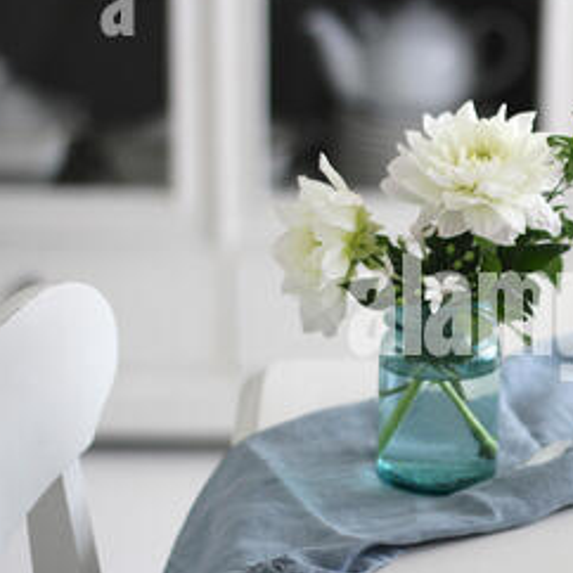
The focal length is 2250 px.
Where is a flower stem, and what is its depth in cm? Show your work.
Location: (472, 420)
Endpoints: (443, 382), (496, 455)
Span in the image = √((496 − 443)² + (455 − 382)²) = 90 px
Physical span ≈ 6.5 cm
Depth = focal length × physical span ÷ span in the image = 2250 × 6.5 ÷ 90 = 162.5 cm
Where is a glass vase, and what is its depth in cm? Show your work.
Location: (439, 398)
Endpoints: (432, 493), (443, 311)
Span in the image = √((443 − 432)² + (493 − 311)²) = 182 px
Physical span ≈ 13.1 cm
Depth = focal length × physical span ÷ span in the image = 2250 × 13.1 ÷ 182 = 162.0 cm
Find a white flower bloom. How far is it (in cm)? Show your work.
Location: (323, 247)
Endpoints: (316, 330), (325, 157)
Span in the image = √((325 − 316)² + (330 − 157)²) = 173 px
Physical span ≈ 11.9 cm
Depth = focal length × physical span ÷ span in the image = 2250 × 11.9 ÷ 173 = 154.8 cm
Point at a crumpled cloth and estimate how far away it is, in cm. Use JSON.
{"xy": [365, 524], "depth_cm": 154.4}
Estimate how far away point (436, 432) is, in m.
1.613
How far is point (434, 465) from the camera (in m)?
1.610
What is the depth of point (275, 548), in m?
1.504
